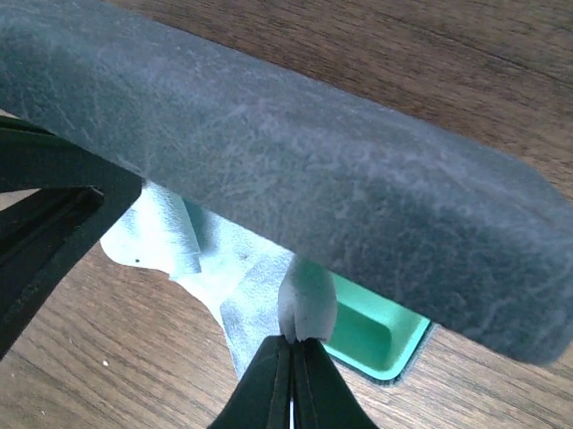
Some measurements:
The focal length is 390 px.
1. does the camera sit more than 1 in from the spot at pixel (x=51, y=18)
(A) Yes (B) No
A
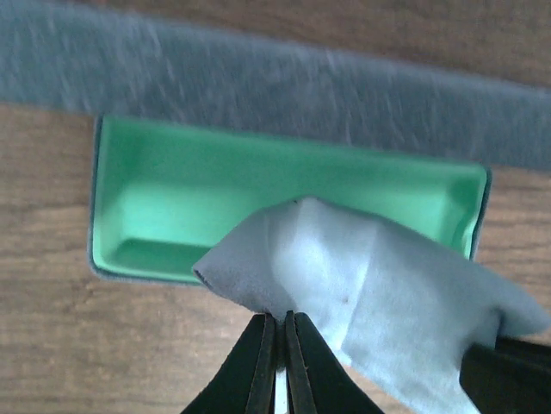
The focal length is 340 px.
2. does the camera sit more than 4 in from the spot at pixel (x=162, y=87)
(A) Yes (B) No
B
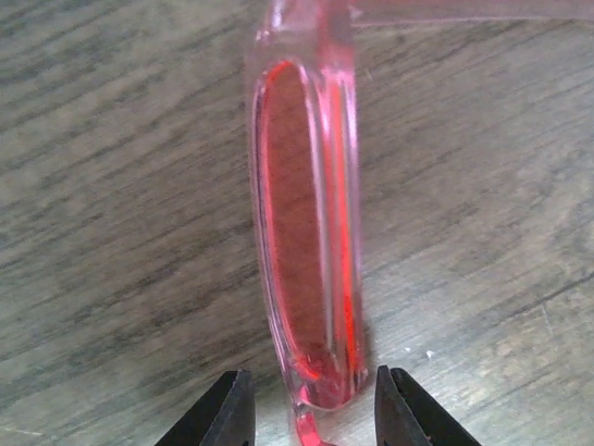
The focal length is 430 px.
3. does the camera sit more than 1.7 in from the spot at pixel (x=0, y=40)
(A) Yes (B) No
A
